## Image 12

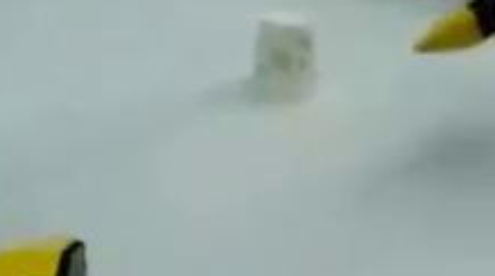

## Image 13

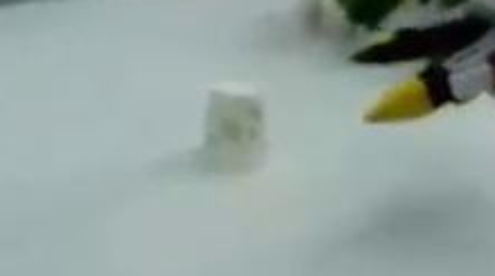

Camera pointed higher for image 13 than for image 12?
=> yes
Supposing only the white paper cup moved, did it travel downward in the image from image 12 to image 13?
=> yes
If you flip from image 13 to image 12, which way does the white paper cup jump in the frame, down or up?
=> up
